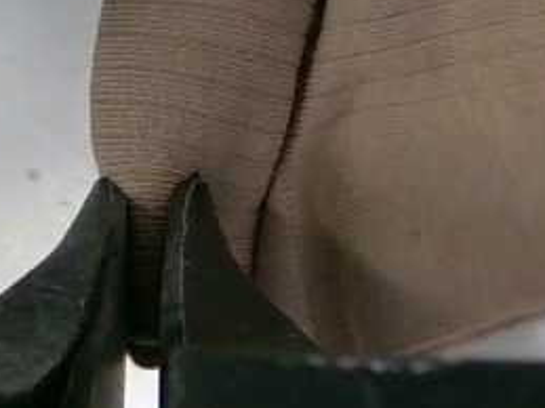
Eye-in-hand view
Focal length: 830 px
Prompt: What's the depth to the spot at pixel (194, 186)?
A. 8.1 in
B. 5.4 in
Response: B

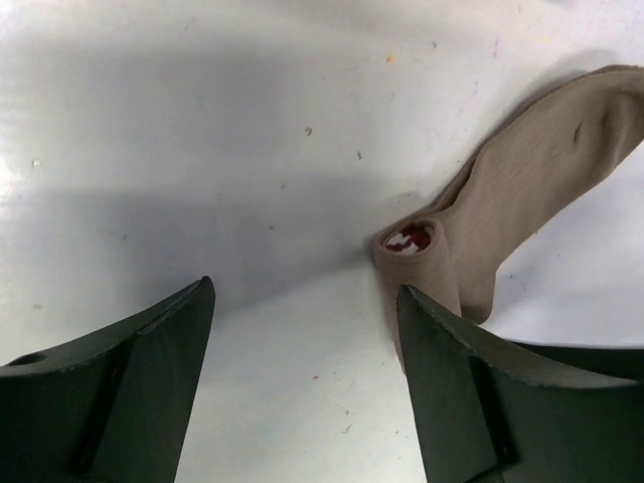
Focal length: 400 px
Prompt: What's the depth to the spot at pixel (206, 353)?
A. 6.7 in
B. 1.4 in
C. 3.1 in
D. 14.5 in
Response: A

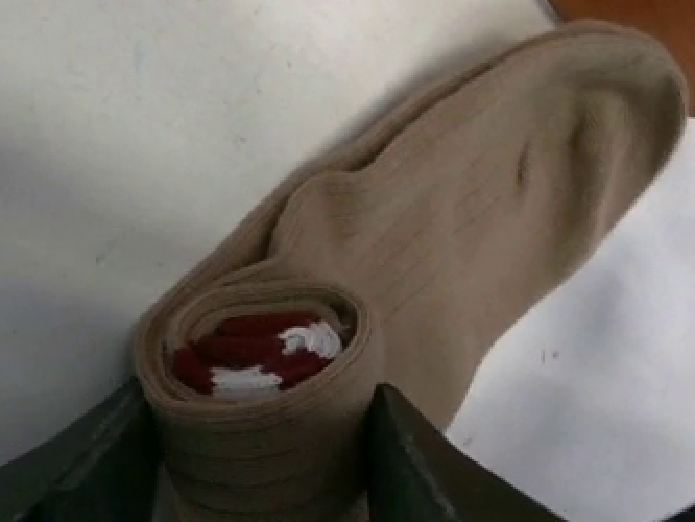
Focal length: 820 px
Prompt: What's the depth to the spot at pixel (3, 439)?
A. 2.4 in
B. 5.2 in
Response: B

